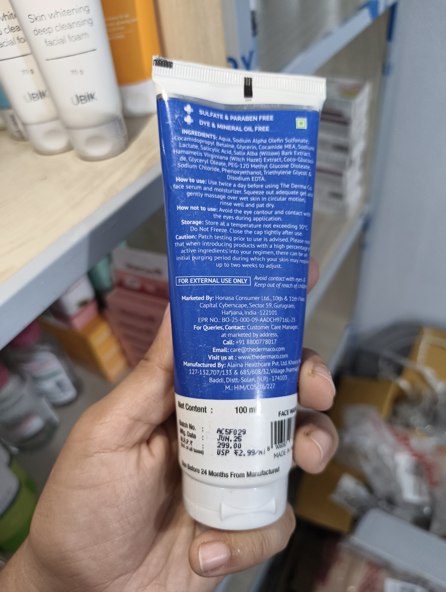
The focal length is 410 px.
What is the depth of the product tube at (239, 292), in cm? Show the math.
Opposite edges: (239, 70), (197, 521)
True span ≈ 16.3 cm
Apparent span = √((239 - 197)² + (521 - 70)²) = 453 px
Depth = focal length × true span / apparent span = 410 × 16.3 / 453 = 14.8 cm
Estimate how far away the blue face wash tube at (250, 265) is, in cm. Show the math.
Opposite edges: (238, 69), (238, 529)
True span ≈ 16.5 cm
Apparent span = 529 - 69 = 460 px
Depth = focal length × true span / apparent span = 410 × 16.5 / 460 = 14.7 cm
